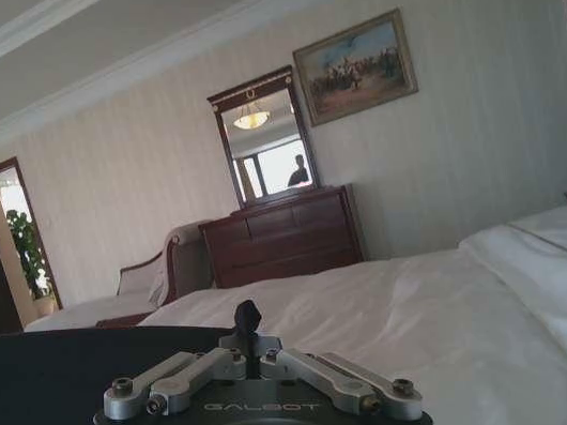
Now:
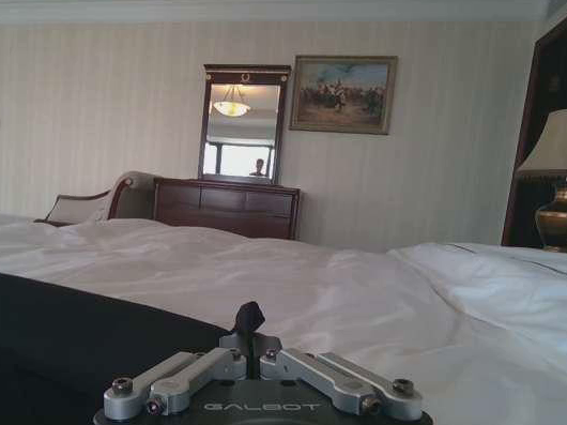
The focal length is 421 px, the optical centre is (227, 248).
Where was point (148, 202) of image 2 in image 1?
[201, 251]
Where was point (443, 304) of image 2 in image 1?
[541, 360]
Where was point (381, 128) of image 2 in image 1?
[408, 87]
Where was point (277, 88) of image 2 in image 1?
[285, 91]
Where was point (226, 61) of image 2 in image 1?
[226, 87]
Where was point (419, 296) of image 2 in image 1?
[505, 357]
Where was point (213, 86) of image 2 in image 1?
[223, 114]
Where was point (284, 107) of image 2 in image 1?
[299, 108]
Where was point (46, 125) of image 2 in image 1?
[89, 209]
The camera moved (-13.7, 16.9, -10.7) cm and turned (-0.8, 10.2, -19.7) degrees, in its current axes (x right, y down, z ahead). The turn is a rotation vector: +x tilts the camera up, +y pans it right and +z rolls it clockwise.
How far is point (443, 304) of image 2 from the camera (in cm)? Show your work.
Same point in image 1: (541, 360)
Lens distortion: small
With the camera's turn undone = (541, 360) rotated by (0.8, -10.2, 19.7) degrees = (390, 421)
Shift in y = 421 - 304 = 117 px
Pixels from centre = 421 - 248 = 173 px
Depth = (focal length × move down - pixels from centre × move ahead) / shift = (421 × 16.9 - 173 × (-10.7)) / 117 = (7114.9 - (-1851.1)) / 117 = 8966 / 117 = 76.6 cm
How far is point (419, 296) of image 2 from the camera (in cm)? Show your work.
Same point in image 1: (505, 357)
Lens distortion: small
With the camera's turn undone = (505, 357) rotated by (0.8, -10.2, 19.7) degrees = (363, 410)
Shift in y = 410 - 296 = 114 px
Pixels from centre = 410 - 248 = 162 px
Depth = (focal length × move down - pixels from centre × move ahead) / shift = (421 × 16.9 - 162 × (-10.7)) / 114 = (7114.9 - (-1733.4)) / 114 = 8848.3 / 114 = 77.6 cm
